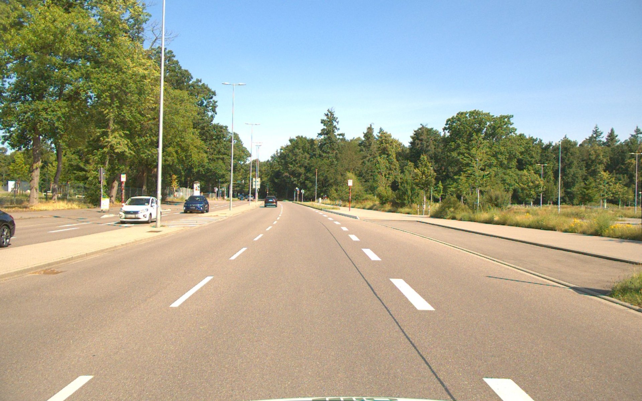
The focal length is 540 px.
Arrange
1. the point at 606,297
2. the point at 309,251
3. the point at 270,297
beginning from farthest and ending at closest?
the point at 309,251 → the point at 606,297 → the point at 270,297

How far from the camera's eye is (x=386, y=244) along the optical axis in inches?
681

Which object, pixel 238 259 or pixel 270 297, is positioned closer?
pixel 270 297

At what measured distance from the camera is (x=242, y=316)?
6.83 meters

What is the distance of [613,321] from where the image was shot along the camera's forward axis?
6.90 meters

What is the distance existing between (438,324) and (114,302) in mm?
4566

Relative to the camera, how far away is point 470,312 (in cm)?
730

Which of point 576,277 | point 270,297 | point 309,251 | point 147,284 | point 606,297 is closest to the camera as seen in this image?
point 270,297

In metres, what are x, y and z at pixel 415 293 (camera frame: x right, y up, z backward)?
(1.42, -1.45, -8.58)

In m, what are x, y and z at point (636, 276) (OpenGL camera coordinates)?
(5.75, -1.40, -10.00)

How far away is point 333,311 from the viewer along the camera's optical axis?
7.17 metres

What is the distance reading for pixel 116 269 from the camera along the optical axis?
11238 mm

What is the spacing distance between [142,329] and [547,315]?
5135 millimetres

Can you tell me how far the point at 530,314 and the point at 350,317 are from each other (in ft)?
8.00

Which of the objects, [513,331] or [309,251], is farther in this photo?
[309,251]

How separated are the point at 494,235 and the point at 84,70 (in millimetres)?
32347

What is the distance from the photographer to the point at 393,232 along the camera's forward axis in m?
23.3

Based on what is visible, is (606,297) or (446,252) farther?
(446,252)

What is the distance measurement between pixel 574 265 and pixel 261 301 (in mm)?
8186

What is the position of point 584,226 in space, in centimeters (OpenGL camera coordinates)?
(1201, -130, -2508)

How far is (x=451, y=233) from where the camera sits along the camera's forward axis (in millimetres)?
22805

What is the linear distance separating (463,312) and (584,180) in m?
58.8

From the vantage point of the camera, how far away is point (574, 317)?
23.4ft
